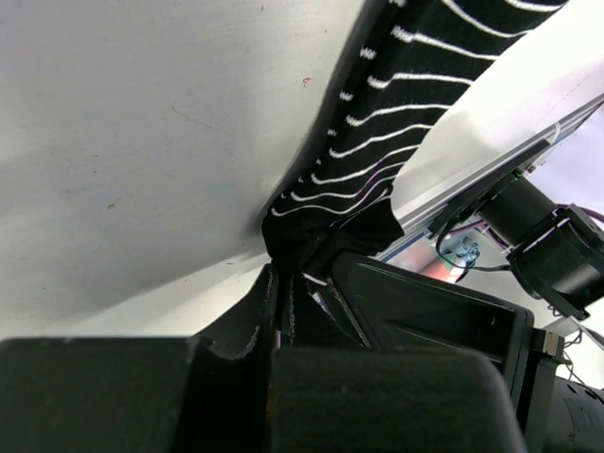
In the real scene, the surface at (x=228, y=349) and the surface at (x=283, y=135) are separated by 6.1 cm, point to point.
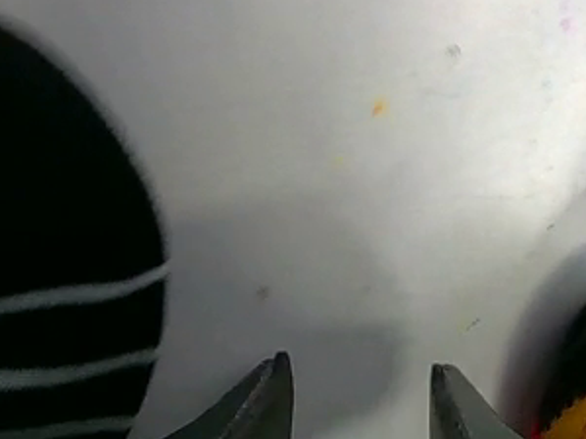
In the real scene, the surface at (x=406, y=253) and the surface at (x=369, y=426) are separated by 4.0 cm, point to point.
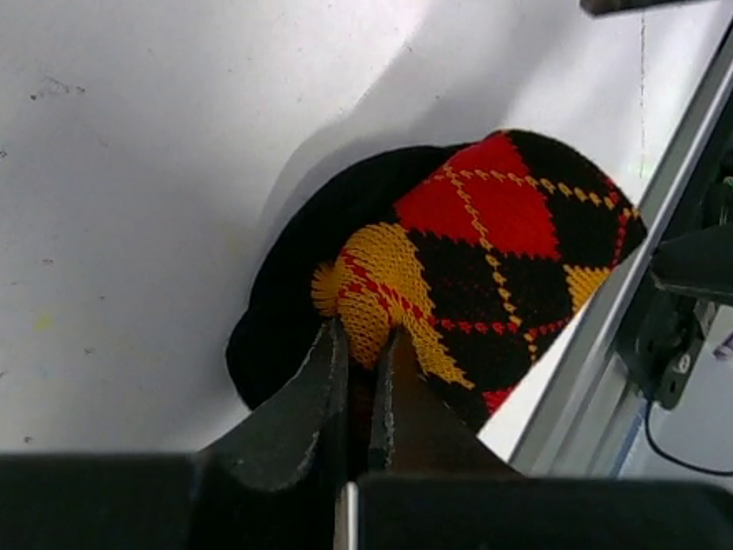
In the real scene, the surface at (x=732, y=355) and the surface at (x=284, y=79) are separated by 33.2 cm, point to point.
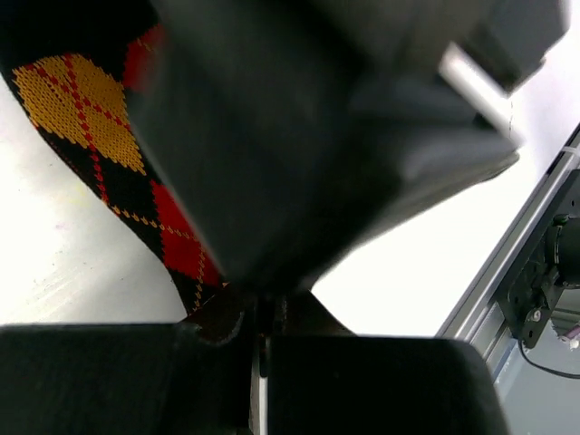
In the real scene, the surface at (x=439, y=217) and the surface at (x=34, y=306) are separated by 24.2 cm, point to point.
